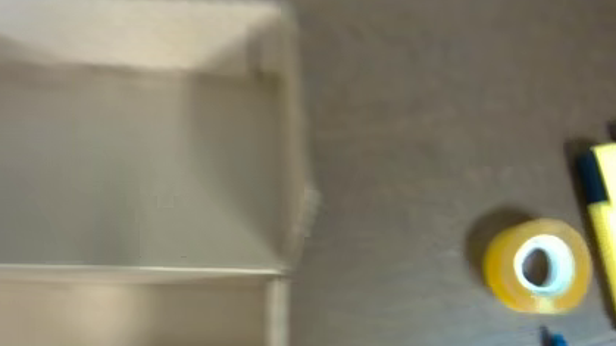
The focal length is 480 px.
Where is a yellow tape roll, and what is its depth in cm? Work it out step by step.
Location: (547, 236)
Endpoints: (484, 266), (590, 266)
Apparent size = 590 - 484 = 106 px
True size ≈ 5.9 cm
Distance = focal length · true size / apparent size = 480 · 5.9 / 106 = 26.7 cm
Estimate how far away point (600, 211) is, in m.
0.289
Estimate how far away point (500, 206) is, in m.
0.297
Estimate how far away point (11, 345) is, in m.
0.277
